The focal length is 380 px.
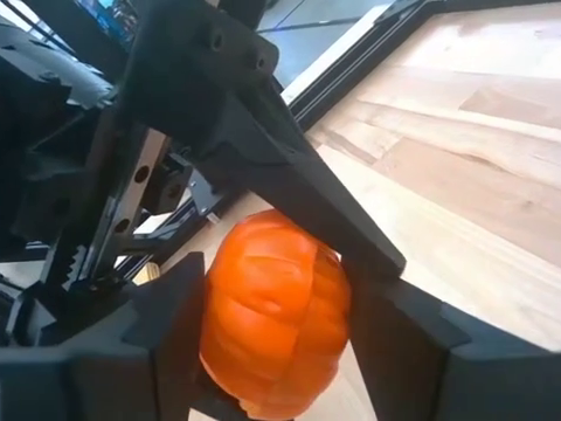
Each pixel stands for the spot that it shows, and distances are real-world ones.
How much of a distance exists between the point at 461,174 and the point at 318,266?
26.2cm

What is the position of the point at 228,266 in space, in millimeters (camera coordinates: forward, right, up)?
(102, -14, -15)

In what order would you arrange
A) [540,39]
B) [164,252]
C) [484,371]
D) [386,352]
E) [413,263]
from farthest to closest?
[164,252] > [540,39] > [413,263] > [386,352] > [484,371]

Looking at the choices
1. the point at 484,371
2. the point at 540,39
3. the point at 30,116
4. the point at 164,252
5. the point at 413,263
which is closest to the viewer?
the point at 484,371

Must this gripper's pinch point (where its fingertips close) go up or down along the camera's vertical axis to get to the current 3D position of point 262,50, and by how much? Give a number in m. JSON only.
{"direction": "up", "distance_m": 0.067}

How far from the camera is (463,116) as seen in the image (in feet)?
1.205

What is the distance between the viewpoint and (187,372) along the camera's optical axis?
7.6 cm

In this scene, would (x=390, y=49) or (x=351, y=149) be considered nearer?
(x=351, y=149)

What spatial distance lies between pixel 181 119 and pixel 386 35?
0.521 metres

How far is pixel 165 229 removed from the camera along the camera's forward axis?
538 mm

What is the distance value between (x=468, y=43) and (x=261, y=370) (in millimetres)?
466

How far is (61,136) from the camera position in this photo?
4.49 inches

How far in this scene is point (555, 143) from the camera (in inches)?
11.41

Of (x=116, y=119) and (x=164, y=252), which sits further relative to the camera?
(x=164, y=252)

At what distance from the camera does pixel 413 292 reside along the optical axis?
0.080m

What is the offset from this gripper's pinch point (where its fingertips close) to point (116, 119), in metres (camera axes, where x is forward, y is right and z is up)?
(0.007, -0.052, 0.047)

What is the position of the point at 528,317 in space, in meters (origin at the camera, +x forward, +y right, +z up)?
(0.226, 0.139, -0.060)

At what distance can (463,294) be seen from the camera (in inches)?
10.07

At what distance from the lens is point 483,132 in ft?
1.109

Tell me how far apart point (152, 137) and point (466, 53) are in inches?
16.60

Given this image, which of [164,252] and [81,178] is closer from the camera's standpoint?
[81,178]

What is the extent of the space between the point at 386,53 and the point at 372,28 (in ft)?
0.244

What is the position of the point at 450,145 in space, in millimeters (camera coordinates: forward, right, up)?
(352, 151, 58)

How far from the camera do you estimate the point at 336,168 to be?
0.432m

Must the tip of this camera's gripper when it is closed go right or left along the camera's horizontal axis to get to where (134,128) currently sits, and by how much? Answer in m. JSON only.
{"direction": "left", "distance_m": 0.047}

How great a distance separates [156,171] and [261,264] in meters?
0.061

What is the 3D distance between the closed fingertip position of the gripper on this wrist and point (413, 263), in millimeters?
209
